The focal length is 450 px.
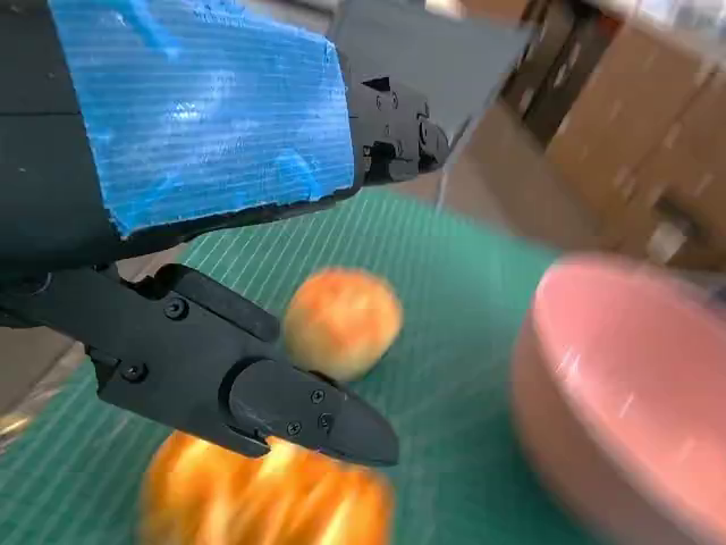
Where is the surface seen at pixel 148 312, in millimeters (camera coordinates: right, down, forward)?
(-37, 6, 76)

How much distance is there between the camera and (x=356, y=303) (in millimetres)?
285

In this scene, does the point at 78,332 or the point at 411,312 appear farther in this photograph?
the point at 411,312

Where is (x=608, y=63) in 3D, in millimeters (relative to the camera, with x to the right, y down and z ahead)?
(1144, -984, 2040)

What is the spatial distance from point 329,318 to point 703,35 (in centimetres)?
224.9

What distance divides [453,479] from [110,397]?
22.6 centimetres

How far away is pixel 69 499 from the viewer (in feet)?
0.644

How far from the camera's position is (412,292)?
360mm

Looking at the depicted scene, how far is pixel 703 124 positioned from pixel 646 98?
0.991ft

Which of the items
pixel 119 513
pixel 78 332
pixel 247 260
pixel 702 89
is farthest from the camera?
pixel 702 89

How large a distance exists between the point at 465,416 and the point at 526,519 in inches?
2.60

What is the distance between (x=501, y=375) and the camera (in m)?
0.323

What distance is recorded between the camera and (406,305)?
1.137 ft

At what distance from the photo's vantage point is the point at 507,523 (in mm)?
245

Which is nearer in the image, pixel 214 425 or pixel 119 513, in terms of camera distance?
pixel 214 425

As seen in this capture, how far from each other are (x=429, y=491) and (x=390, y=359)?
0.088 meters

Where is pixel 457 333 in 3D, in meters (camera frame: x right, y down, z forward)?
(0.074, 0.044, 0.342)

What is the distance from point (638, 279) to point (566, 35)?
2512 millimetres

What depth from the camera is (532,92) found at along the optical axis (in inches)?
98.66

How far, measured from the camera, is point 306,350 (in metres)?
0.277

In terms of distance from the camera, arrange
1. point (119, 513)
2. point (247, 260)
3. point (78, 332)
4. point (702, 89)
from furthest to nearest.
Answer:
point (702, 89), point (247, 260), point (119, 513), point (78, 332)

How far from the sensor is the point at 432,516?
0.236m
